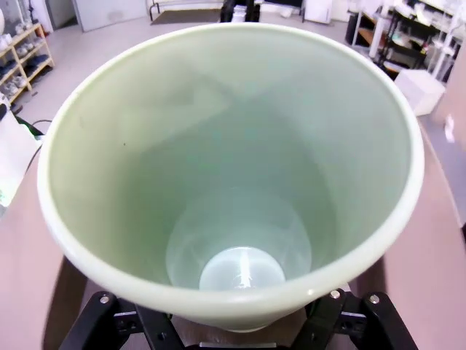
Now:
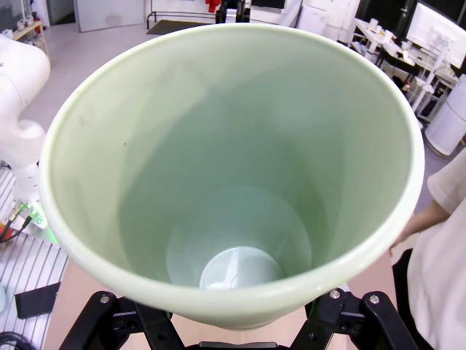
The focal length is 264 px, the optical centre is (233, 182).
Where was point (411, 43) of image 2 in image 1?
[423, 5]
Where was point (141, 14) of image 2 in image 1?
[143, 8]
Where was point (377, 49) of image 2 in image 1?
[389, 12]
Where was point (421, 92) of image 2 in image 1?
[441, 56]
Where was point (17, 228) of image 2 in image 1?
out of view
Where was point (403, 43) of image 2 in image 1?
[416, 5]
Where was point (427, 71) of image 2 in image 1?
[444, 33]
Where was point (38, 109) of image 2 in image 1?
[43, 108]
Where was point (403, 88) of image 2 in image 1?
[421, 52]
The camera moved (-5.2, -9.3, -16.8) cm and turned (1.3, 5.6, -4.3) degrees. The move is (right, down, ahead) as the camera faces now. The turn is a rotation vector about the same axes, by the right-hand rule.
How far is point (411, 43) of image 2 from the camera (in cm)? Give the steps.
Same point in image 1: (423, 5)
Lens distortion: too large to triangulate
Depth by eye ≈ 209.1 cm
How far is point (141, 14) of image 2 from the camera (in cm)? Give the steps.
Same point in image 1: (143, 8)
Lens distortion: too large to triangulate
Depth by eye ≈ 310.8 cm
